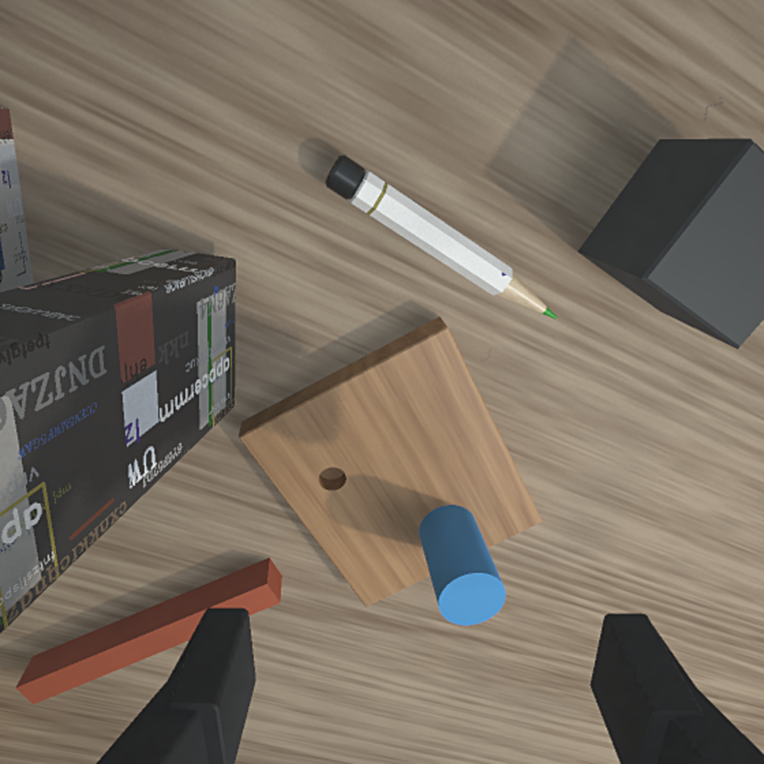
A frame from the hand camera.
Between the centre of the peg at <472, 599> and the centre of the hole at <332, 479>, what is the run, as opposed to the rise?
Approximately 5 cm.

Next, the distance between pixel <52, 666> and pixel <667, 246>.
Approximately 26 cm.

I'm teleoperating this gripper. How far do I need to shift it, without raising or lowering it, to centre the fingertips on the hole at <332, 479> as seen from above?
Approximately 2 cm.

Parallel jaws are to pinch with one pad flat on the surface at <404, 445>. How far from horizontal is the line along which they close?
Approximately 90 deg.

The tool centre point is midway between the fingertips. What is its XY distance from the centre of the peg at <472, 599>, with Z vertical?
Approximately 3 cm.

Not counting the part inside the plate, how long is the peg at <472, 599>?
Approximately 3 cm.

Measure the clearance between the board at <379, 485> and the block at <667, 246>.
Approximately 5 cm.

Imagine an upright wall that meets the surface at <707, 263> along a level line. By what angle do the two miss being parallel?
Approximately 90 deg.

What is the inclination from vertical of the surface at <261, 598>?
Approximately 90 deg.

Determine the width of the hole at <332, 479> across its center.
Approximately 1 cm.

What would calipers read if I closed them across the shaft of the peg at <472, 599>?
Approximately 2 cm.

